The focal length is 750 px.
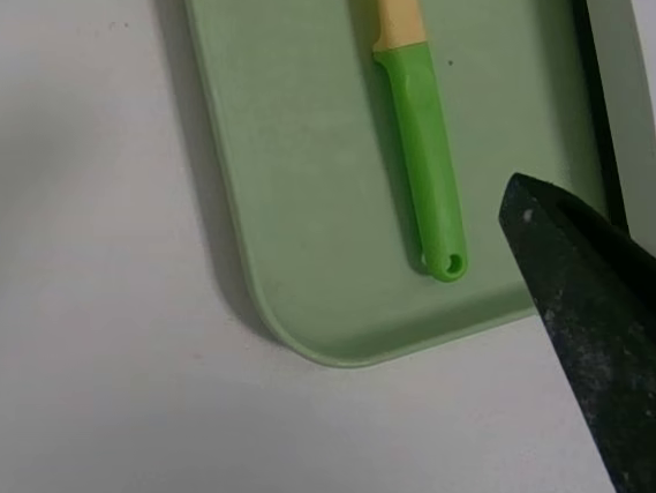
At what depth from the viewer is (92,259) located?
8.41 inches

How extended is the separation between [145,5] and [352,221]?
93 millimetres

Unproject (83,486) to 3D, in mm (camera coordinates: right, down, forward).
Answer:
(-73, 73, 216)

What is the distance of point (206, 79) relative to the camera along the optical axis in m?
0.216

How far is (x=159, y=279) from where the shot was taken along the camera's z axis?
0.222 metres

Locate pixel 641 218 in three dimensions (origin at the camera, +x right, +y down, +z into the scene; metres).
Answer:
(0.100, -0.009, 0.271)

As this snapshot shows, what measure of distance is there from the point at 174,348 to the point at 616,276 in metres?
0.148

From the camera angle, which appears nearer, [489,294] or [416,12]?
[416,12]

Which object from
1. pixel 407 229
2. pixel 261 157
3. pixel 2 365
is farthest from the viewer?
pixel 407 229

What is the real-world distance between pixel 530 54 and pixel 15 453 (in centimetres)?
21.2

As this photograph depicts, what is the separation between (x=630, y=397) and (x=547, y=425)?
19.4 centimetres

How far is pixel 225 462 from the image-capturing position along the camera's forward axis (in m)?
0.235

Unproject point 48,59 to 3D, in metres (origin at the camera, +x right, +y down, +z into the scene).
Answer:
(-0.081, -0.055, 0.205)

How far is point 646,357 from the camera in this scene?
95 millimetres

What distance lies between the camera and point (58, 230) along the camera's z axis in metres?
0.209

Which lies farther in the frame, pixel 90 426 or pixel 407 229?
pixel 407 229

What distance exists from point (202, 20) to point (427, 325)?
4.79 inches

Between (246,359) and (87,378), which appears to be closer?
(87,378)

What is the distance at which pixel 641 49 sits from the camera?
25.0 cm

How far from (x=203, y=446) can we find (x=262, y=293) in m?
0.052

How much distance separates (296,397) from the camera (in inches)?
9.60

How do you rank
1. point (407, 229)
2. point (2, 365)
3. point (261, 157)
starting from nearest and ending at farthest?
1. point (2, 365)
2. point (261, 157)
3. point (407, 229)

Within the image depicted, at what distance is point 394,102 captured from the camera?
0.241 meters
